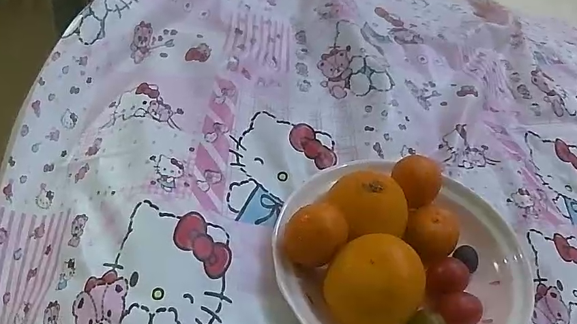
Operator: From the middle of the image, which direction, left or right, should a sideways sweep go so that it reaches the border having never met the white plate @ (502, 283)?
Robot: left
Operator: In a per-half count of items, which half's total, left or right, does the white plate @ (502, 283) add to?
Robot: right
